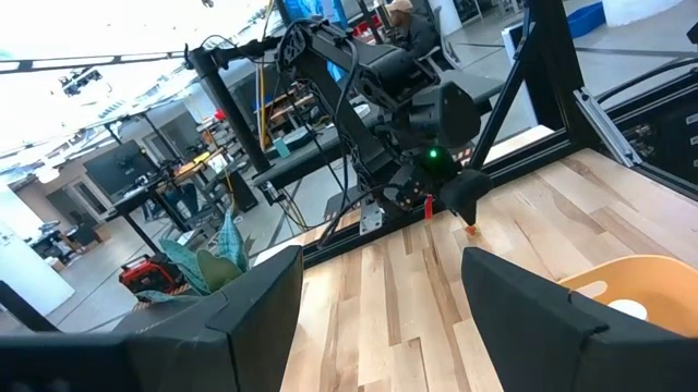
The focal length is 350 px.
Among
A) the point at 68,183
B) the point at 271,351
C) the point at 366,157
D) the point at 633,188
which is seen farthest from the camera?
the point at 68,183

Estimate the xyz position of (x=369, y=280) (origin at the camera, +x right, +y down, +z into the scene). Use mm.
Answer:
(29, 137, 597)

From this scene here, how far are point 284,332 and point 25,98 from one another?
5.546 meters

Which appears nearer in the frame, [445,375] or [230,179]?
[445,375]

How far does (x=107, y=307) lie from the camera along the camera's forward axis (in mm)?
3683

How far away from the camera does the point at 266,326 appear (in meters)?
0.074

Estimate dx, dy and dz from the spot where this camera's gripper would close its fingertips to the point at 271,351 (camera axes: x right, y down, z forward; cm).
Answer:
(-2.8, 1.4, -3.2)

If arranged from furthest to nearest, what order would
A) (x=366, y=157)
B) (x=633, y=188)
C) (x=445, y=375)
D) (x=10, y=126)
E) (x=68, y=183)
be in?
(x=68, y=183), (x=10, y=126), (x=366, y=157), (x=633, y=188), (x=445, y=375)

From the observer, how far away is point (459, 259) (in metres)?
0.531

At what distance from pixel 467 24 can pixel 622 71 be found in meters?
2.339

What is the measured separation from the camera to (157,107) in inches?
179.71

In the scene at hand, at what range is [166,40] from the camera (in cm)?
426.4

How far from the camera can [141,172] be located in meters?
3.961

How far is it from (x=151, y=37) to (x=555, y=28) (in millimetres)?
4787

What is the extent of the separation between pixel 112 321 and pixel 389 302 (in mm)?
3754

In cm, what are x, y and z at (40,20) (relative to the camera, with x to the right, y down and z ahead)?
(-283.1, -163.1, 318.5)

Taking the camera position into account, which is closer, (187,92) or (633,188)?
(633,188)

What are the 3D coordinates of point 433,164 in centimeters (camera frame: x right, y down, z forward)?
(11.2, -4.7, 48.9)

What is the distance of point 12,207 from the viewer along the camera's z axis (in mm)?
4222

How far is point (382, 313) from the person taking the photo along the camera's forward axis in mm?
514

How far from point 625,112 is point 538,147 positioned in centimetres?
14.8

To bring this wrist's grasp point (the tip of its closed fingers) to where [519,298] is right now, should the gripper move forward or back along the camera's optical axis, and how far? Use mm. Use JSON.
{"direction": "back", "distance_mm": 34}

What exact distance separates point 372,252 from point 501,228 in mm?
237

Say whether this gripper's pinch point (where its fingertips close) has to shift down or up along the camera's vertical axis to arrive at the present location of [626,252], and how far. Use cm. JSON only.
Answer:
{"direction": "down", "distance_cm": 4.1}

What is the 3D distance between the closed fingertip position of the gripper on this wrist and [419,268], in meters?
0.470

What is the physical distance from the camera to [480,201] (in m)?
0.632

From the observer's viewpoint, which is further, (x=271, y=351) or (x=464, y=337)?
(x=464, y=337)
